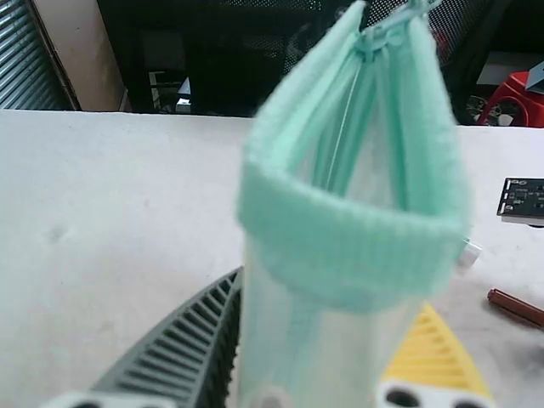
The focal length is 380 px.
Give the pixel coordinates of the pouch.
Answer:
[357, 221]

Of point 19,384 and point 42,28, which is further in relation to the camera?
point 42,28

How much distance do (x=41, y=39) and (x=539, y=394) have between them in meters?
1.05

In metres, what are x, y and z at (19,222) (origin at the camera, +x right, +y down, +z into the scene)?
(-0.216, 0.017, 0.330)

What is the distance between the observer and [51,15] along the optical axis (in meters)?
0.85

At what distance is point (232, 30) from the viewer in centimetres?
54.6

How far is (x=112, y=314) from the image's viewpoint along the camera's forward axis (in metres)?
0.27

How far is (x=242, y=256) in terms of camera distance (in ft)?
1.05

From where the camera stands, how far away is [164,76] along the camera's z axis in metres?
1.35

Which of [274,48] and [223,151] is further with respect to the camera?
[274,48]

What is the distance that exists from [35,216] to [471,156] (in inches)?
18.41

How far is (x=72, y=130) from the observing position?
1.436 ft

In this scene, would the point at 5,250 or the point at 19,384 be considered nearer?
the point at 19,384

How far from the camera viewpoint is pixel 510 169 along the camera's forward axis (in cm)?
44.8

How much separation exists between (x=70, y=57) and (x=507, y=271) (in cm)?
99.6

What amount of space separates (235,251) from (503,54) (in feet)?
5.39

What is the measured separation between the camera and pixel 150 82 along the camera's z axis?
1.37m

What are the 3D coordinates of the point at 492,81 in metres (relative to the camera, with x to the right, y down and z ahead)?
(0.913, -0.504, 1.595)
